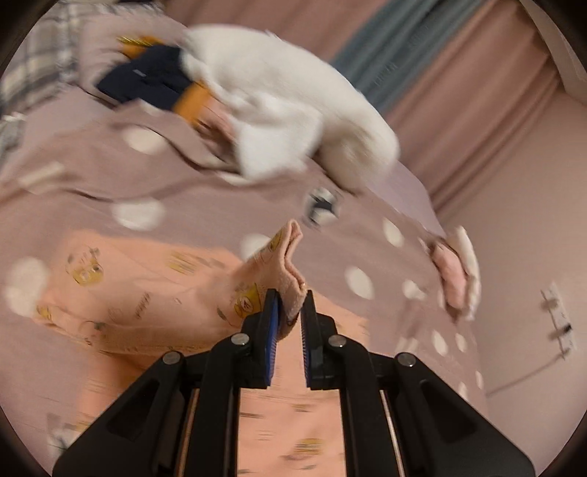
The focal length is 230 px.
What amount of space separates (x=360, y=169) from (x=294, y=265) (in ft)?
0.750

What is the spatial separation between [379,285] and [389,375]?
410mm

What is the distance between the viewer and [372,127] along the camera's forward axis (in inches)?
14.04

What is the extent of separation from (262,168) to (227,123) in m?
0.108

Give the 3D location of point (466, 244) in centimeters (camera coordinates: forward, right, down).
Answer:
(52.7, 51.5, 1.5)

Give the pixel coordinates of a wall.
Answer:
[532, 220]

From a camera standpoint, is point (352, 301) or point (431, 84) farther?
point (431, 84)

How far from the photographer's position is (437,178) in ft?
3.921

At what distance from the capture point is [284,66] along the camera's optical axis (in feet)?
1.047

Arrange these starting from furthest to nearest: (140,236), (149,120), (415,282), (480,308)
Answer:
(480,308), (415,282), (149,120), (140,236)

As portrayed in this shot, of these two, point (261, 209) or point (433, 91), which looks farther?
point (433, 91)

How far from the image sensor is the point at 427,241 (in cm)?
62.4

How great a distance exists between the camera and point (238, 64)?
1.057 feet

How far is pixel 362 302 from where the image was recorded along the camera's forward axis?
387mm

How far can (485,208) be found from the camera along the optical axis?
1.120 metres

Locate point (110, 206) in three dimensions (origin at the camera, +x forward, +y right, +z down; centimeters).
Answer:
(22.1, -24.2, -4.3)

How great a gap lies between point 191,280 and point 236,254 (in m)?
0.077

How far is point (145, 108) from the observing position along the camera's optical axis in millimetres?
284
